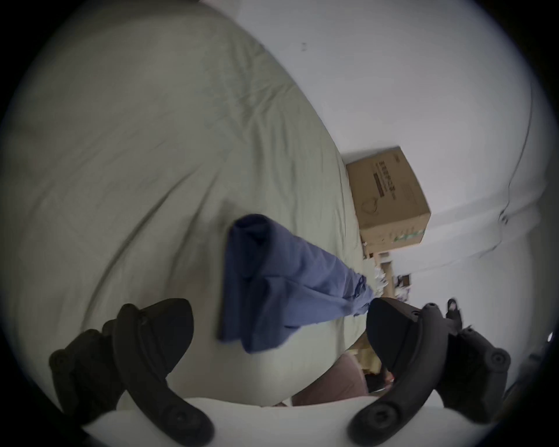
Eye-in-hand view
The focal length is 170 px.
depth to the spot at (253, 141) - 242 mm
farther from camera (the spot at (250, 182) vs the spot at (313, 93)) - the spot at (313, 93)
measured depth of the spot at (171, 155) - 130 mm
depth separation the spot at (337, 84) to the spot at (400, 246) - 456 mm
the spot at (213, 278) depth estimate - 143 mm
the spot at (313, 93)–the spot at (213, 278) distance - 1055 mm
